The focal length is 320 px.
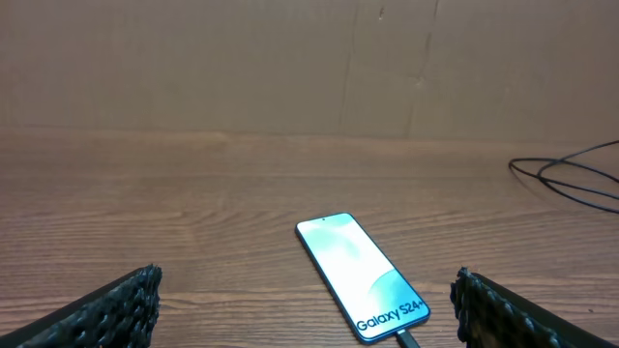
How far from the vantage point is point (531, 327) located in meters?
0.066

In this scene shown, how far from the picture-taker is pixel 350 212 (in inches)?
16.27

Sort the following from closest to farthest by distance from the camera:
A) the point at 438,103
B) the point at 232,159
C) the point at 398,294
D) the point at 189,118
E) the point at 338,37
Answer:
the point at 398,294, the point at 232,159, the point at 338,37, the point at 189,118, the point at 438,103

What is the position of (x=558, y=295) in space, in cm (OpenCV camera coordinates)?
(25.6, 12.4, 32.0)

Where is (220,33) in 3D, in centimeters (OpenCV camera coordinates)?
(-15.2, -23.8, 52.5)

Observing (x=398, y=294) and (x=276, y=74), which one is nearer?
(x=398, y=294)

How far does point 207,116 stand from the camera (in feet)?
1.922

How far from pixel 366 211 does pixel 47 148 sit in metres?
0.506

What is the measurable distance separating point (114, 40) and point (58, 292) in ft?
1.362

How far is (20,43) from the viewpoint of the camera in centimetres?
50.0

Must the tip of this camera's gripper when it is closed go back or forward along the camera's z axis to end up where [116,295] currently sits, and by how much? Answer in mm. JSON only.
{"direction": "back", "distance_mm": 20}

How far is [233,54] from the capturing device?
542 millimetres

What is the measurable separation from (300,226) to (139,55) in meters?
0.413

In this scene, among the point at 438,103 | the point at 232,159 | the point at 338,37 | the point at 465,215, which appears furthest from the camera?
the point at 438,103

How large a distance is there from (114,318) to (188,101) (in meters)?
0.551

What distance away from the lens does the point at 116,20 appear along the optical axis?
499 mm

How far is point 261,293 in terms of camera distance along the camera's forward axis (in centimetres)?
29.2

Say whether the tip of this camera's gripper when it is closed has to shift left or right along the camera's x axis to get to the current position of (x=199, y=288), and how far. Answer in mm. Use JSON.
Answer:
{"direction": "left", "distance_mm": 102}

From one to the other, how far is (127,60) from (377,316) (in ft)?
1.803

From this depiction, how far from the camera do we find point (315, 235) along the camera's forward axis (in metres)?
0.356

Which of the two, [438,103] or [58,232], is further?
[438,103]

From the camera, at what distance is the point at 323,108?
603mm

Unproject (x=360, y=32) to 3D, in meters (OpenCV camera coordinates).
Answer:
(0.087, -0.249, 0.548)

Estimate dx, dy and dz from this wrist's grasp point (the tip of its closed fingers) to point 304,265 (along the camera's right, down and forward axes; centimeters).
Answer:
(-0.6, 6.1, 23.2)

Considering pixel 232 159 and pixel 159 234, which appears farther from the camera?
pixel 232 159

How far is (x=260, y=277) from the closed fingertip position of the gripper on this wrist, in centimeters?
22.8

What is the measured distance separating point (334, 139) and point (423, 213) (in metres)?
0.247
